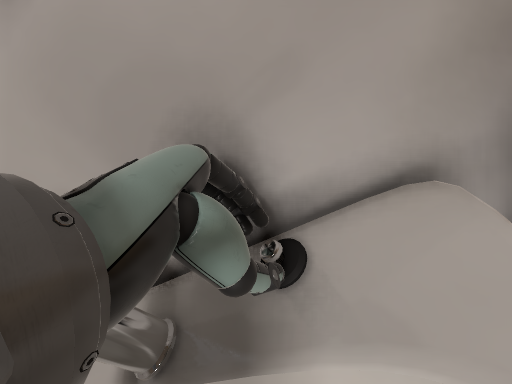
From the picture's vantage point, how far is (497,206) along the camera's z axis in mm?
223

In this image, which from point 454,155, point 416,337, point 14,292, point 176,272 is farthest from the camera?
point 176,272

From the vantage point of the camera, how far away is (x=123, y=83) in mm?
159

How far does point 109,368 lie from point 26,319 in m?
0.301

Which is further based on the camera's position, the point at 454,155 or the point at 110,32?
the point at 454,155

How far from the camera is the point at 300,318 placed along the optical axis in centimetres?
16.3

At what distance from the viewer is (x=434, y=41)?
14.1 cm

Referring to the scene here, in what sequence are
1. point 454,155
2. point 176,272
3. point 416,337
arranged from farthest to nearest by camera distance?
point 176,272 > point 454,155 > point 416,337

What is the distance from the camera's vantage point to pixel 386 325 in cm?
13.1

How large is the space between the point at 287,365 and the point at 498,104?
23.6 centimetres

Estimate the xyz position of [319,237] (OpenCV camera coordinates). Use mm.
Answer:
(57, 41, 201)

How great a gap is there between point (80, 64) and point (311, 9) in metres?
0.154

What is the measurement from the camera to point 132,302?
6.4 cm

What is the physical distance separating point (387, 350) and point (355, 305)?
0.028 metres

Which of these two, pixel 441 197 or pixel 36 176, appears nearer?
pixel 441 197

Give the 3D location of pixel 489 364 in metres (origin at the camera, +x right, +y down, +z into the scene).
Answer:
(0.104, 0.077, 0.101)

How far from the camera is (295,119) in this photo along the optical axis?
17.3 centimetres

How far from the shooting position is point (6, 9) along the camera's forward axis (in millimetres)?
135

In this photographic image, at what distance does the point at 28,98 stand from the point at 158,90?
9.9cm

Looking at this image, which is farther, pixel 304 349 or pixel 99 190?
pixel 304 349

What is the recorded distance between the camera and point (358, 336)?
13.6 centimetres

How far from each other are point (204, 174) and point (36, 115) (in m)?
0.164

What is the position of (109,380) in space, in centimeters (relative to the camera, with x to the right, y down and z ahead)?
(-15.1, 19.5, 23.3)
